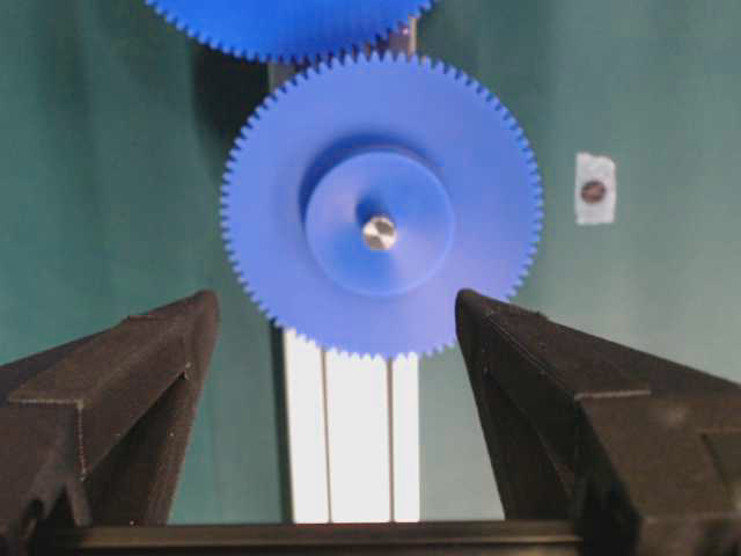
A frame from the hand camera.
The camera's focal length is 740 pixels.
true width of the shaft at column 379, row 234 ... 1.3 cm
